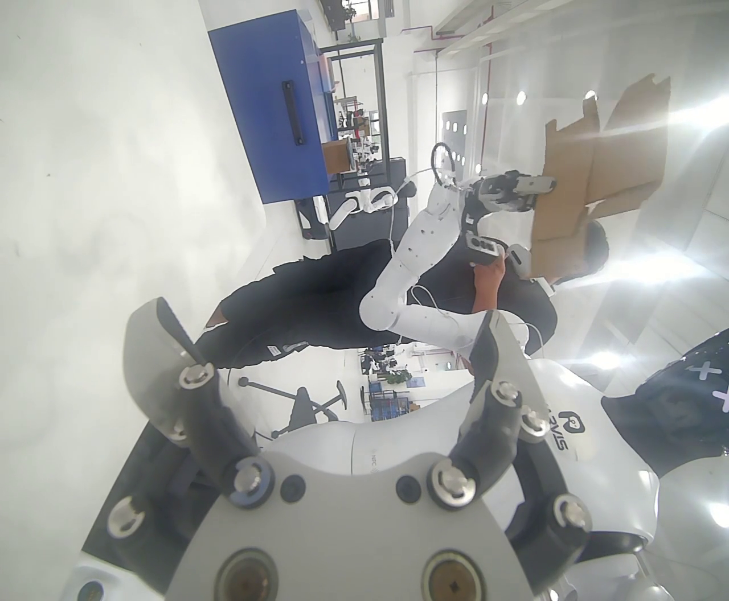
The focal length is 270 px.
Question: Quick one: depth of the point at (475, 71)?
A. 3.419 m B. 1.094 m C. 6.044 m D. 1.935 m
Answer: C

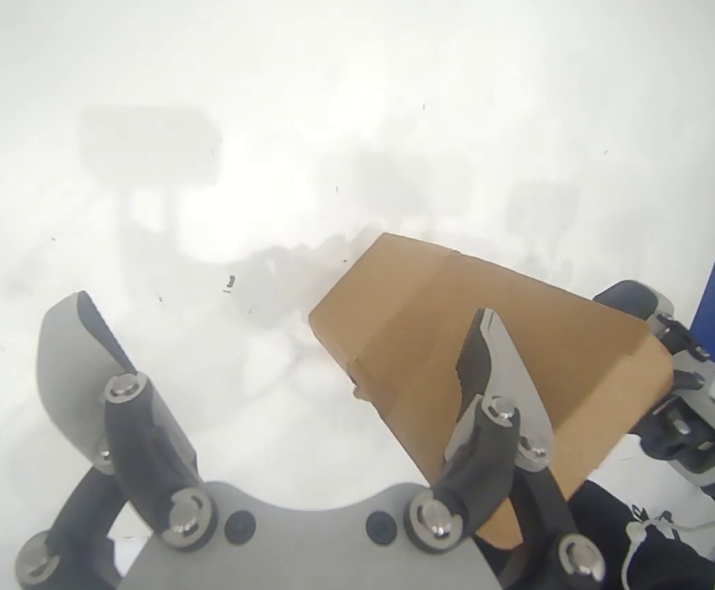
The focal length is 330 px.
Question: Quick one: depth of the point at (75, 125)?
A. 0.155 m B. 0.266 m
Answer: A

